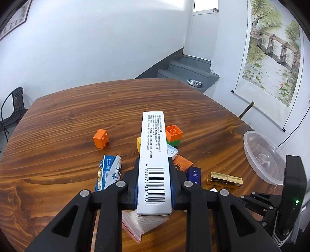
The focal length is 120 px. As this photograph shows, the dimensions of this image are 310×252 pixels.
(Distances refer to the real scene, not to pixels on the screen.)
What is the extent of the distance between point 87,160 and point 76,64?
177.9cm

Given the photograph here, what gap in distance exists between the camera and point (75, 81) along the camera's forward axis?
1.457 meters

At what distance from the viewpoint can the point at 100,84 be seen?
2.035 ft

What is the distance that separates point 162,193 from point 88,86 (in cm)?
70.7

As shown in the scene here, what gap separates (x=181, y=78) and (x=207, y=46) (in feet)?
2.308

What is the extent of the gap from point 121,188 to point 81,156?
21.1cm

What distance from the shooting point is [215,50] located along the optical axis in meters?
1.272

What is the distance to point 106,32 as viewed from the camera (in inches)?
48.73

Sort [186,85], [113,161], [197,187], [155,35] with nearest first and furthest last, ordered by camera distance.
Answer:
[197,187], [113,161], [186,85], [155,35]

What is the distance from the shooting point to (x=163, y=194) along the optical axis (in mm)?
76

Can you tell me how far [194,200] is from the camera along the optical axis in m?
0.059

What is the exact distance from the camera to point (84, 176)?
0.190 m

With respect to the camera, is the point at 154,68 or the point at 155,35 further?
the point at 154,68

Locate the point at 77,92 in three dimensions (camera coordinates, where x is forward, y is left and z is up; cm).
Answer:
(51.6, 39.9, 17.6)

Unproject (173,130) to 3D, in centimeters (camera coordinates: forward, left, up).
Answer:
(27.3, -4.1, -1.0)

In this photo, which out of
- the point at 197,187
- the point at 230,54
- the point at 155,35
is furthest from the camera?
the point at 155,35

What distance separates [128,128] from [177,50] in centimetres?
213.9

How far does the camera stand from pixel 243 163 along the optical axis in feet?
0.826

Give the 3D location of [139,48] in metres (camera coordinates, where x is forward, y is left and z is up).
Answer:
(1.610, 0.235, 1.218)

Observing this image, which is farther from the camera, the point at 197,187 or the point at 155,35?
the point at 155,35

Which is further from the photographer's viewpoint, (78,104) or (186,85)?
(186,85)

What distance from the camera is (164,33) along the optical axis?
157.6cm

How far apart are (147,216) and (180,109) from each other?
41.9 cm
